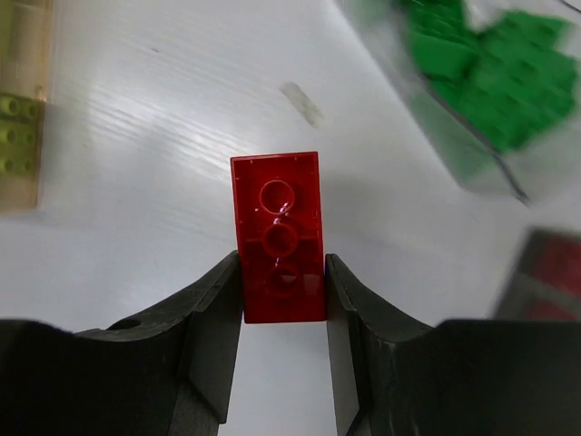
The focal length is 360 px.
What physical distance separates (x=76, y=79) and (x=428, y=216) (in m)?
0.231

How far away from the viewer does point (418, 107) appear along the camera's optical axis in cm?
21.7

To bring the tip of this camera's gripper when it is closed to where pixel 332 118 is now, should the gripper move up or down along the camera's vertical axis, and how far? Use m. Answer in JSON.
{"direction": "up", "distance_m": 0.078}

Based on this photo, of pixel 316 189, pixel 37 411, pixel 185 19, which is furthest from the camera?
pixel 185 19

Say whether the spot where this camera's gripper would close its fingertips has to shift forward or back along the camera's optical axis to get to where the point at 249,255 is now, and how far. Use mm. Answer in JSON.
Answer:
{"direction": "back", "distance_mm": 18}

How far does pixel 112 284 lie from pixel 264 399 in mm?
127

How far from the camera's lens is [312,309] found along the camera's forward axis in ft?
0.435

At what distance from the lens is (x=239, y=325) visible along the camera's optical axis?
0.129m

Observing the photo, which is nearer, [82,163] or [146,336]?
[146,336]

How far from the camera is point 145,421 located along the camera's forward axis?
2.38 inches

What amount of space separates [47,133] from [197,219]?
0.339 feet

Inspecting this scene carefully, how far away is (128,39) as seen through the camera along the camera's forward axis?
20.8cm

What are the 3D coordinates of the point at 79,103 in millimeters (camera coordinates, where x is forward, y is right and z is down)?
(212, -132, -67)

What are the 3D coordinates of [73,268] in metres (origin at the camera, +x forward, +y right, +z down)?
(0.225, -0.143, 0.034)

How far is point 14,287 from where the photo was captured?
0.225 m

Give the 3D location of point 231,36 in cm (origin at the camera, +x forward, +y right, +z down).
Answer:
(21.0, -4.0, -10.6)

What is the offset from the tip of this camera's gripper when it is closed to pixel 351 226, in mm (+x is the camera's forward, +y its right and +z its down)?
(78, 40, -12)

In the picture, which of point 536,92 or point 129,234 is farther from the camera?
point 129,234

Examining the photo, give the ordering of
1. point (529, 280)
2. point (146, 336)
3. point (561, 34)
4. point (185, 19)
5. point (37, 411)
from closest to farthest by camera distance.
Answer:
point (37, 411)
point (146, 336)
point (561, 34)
point (185, 19)
point (529, 280)

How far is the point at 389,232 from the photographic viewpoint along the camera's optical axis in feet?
0.751

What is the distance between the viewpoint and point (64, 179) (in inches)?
8.56

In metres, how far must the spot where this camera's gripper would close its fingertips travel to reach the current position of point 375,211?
0.097

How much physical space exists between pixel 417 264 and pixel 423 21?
0.143 meters

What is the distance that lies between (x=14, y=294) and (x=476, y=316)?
0.302m

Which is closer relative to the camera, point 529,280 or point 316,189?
point 316,189

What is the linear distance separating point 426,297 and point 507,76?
5.46 inches

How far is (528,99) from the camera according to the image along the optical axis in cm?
17.4
